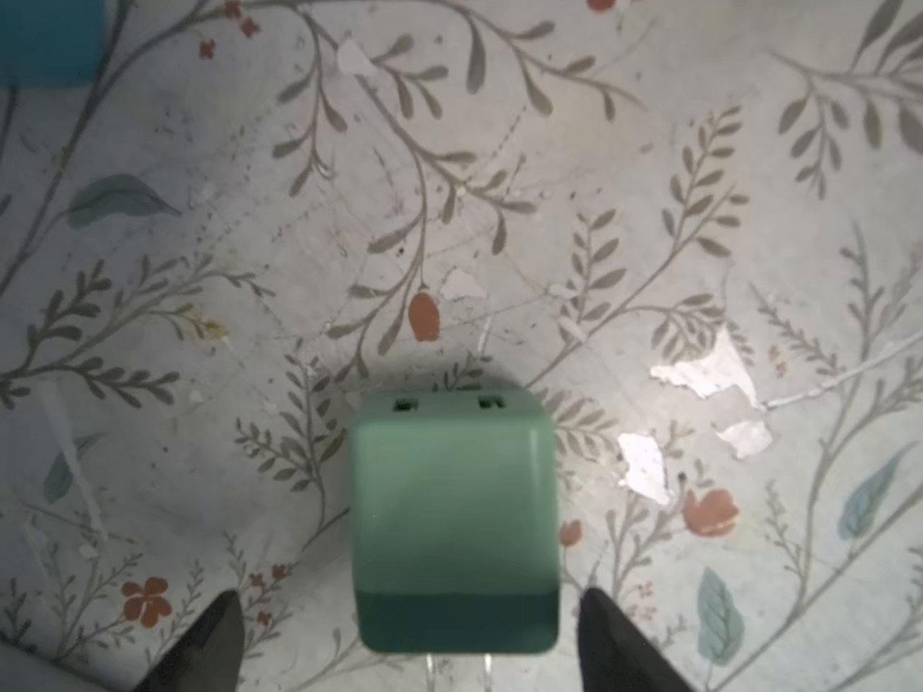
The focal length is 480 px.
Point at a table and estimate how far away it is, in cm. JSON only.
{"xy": [761, 138], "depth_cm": 10.2}
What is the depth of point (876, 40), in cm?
9.8
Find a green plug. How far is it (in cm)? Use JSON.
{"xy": [453, 508], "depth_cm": 9.4}
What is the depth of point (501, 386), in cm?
11.3
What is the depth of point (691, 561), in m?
0.116
